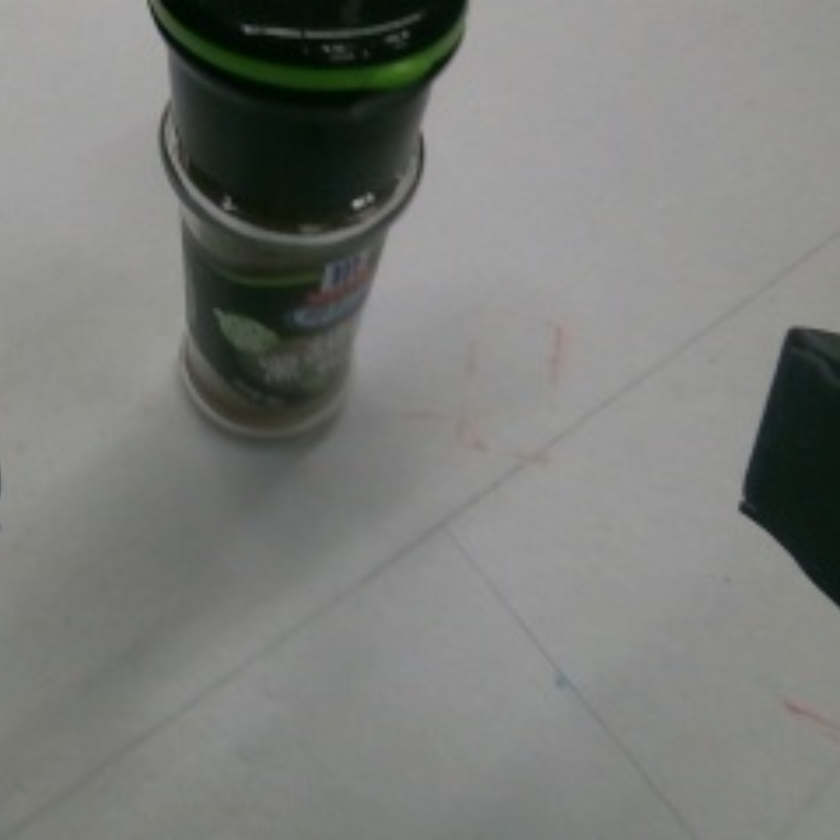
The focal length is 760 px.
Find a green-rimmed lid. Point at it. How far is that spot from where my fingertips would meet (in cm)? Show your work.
Where the fingertips would meet: at (359, 387), depth ≈ 10.8 cm
Green-rimmed lid: at (302, 43), depth ≈ 8.9 cm
Forward = object depth - fingertip depth = 8.9 - 10.8 = -1.9 cm
Right of the fingertips ≈ -0.7 cm
Down from the fingertips ≈ -4.0 cm
Straight-line distance = sqrt(forward^2 + right^2 + down^2) = sqrt((-1.9)^2 + (-0.7)^2 + (-4.0)^2) = 4.5 cm
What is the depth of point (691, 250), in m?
0.225
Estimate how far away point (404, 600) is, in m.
0.169
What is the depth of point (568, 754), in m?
0.158
